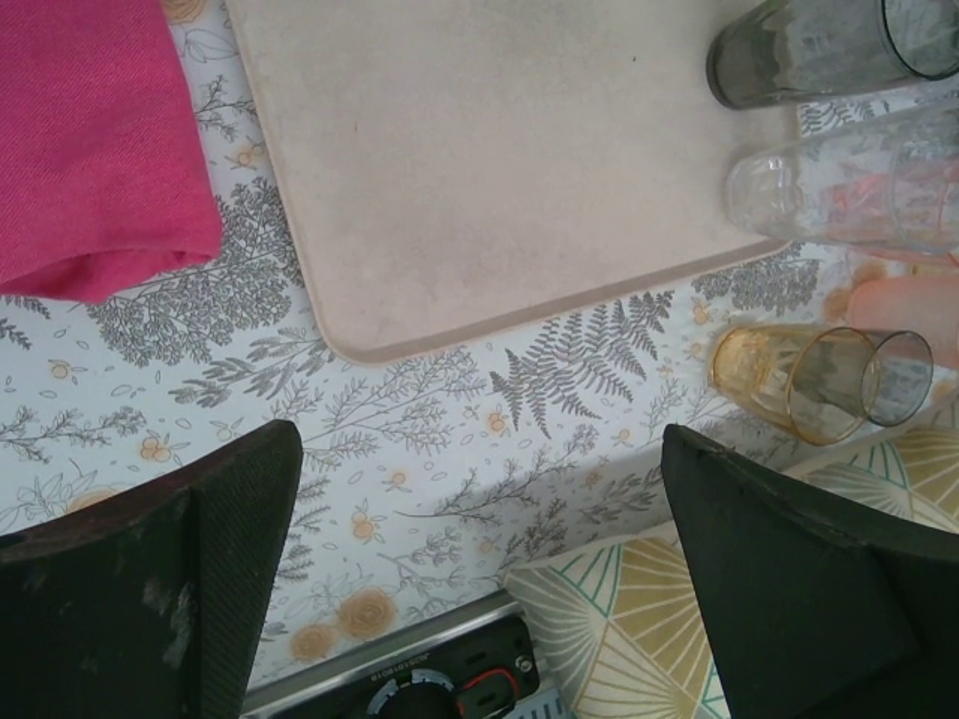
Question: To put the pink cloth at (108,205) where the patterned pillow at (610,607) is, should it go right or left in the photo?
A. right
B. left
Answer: A.

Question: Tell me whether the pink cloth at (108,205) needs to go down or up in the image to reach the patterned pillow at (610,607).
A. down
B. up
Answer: A.

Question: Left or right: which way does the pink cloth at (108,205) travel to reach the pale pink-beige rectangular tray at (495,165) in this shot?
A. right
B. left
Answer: A.

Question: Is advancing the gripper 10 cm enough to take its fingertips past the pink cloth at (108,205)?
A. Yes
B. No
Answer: B.

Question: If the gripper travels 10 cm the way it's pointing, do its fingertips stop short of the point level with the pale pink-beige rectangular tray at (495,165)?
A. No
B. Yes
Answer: B.

